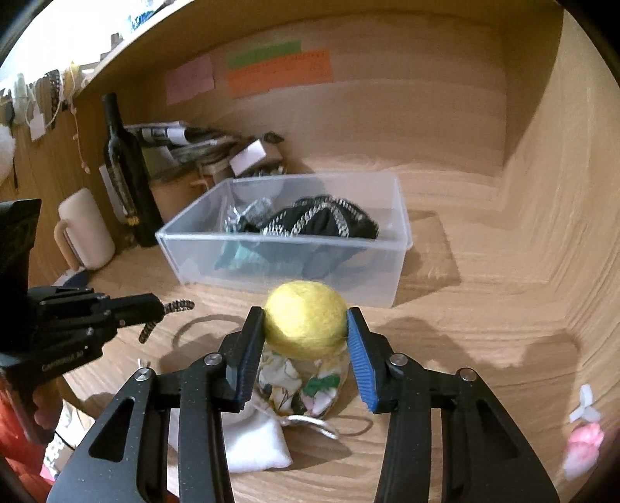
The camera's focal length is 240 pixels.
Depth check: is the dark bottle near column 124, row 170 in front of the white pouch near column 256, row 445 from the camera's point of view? No
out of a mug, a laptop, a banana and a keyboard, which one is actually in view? mug
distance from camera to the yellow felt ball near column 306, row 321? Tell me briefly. About 11 centimeters.
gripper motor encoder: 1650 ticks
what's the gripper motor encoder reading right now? the gripper motor encoder reads 1650 ticks.
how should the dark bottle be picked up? grip it gently around the body and keep it upright so it doesn't tip or break.
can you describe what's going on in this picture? a black gripper is at a yellow fuzzy ball above a light wooden surface, with some crumpled patterned fabric and something white and soft below it. behind that there's a clear plastic bin with dark stuff inside, plus a dark bottle and a pale mug off to the left. another black gripper pokes in from the left side, and a few colored paper notes are stuck on the back wall.
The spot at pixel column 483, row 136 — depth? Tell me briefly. Around 29 centimeters.
